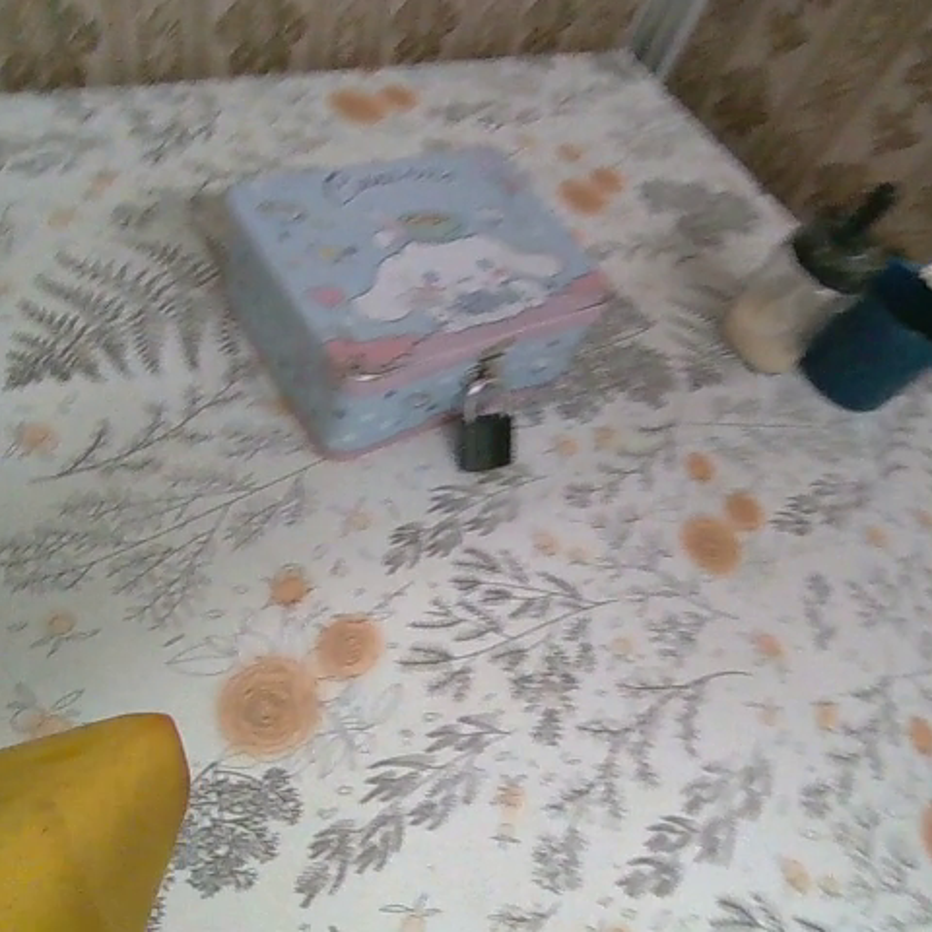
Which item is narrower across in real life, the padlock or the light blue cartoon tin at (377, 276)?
padlock
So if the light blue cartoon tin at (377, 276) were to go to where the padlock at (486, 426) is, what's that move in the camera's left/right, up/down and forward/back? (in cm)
right by 5.0, then down by 7.1, then forward by 3.9
